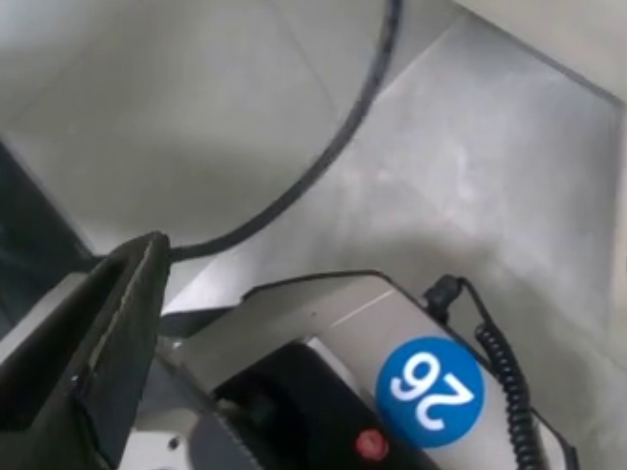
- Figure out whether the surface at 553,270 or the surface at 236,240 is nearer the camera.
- The nearer to the camera, of the surface at 236,240 and the surface at 553,270, is the surface at 553,270.
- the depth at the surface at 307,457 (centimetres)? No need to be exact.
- The camera's distance to the surface at 307,457 comes out to 57 cm.
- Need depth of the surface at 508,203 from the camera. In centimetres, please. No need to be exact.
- The scene depth at the surface at 508,203 is 80 cm.
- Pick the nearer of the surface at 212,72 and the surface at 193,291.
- For the surface at 212,72 versus the surface at 193,291, closer to the camera is the surface at 212,72.
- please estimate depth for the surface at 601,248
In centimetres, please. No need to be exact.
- From the lens, the surface at 601,248 is about 73 cm away.
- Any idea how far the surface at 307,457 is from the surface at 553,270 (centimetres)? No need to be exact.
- The vector from the surface at 307,457 to the surface at 553,270 has a length of 39 cm.
